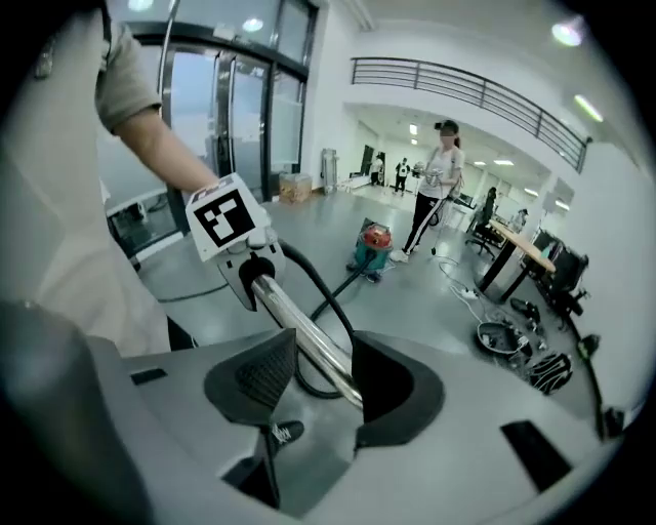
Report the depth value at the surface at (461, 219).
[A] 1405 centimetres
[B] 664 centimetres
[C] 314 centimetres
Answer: [C]
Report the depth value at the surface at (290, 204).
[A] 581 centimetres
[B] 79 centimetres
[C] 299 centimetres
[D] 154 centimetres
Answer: [C]
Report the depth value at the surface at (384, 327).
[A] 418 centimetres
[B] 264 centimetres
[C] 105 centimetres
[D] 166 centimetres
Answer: [C]
